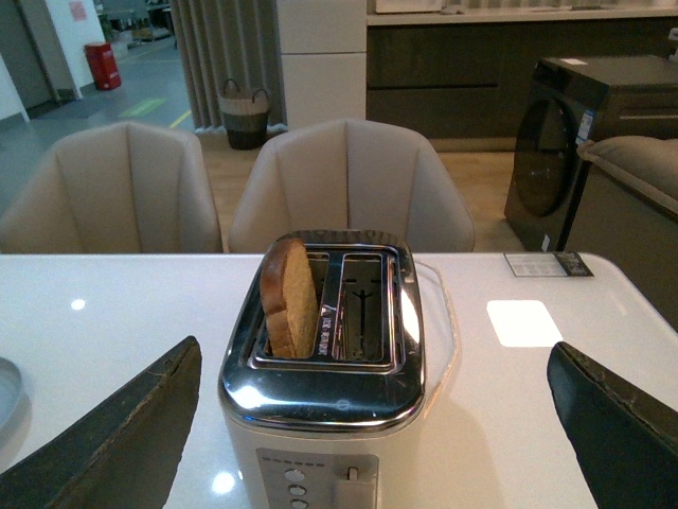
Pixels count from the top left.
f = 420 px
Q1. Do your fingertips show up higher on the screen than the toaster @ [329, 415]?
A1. Yes.

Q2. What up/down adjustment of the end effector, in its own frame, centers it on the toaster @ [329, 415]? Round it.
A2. It's 6 inches down.

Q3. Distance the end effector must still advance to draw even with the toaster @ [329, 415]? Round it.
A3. I'd say 4 inches.

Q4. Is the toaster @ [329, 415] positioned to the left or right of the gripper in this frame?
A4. Left.

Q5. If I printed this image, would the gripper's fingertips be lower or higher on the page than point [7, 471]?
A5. In the image, the gripper's fingertips appear higher than point [7, 471].

